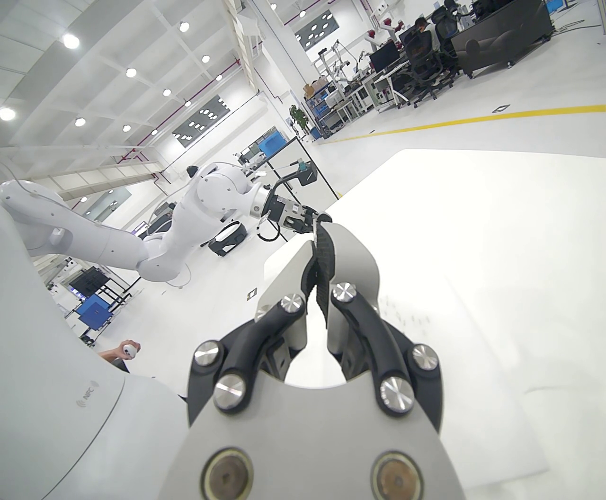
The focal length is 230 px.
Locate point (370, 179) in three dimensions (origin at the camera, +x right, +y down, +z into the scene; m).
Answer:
(0.203, -0.192, 0.735)

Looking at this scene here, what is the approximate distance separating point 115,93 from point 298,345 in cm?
656.3

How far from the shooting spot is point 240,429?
0.171ft

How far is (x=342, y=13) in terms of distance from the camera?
5983 mm

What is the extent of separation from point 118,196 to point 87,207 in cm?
85.1

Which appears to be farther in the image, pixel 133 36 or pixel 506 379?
pixel 133 36

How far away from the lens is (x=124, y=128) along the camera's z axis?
18.029 feet

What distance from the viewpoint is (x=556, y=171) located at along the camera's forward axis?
306 millimetres

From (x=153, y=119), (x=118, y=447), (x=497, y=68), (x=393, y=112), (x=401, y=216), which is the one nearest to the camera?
(x=118, y=447)

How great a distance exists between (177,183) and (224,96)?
277.7 centimetres

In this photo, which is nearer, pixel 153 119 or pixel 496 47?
pixel 496 47

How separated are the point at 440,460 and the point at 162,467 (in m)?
0.45

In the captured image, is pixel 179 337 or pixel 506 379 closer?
pixel 506 379

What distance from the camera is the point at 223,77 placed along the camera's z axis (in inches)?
240.53

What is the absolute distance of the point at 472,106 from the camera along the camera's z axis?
2.54 meters

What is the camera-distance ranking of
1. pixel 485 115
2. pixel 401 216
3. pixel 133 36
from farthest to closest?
1. pixel 133 36
2. pixel 485 115
3. pixel 401 216

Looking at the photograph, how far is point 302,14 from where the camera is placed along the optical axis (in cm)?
589.5

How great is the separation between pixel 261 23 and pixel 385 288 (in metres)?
7.11

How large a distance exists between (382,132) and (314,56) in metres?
4.19

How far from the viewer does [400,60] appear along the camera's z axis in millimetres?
4212

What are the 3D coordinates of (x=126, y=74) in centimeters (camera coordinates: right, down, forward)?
(-359.5, -322.3, 408.2)

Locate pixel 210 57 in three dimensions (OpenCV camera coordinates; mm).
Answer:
(-2487, -4612, 5499)

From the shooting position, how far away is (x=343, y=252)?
0.333ft
